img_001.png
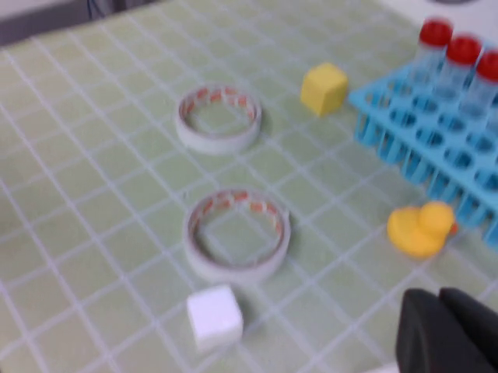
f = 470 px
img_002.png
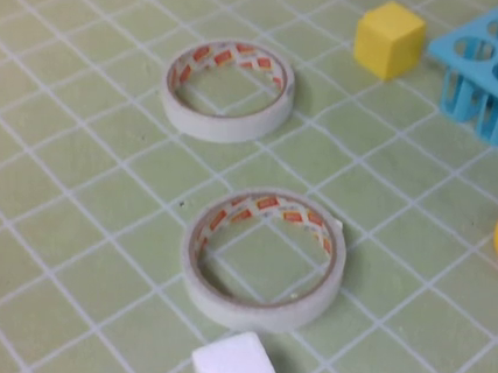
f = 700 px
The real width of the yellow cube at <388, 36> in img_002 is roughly 5.6 centimeters.
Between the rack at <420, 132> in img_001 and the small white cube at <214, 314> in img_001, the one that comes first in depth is the small white cube.
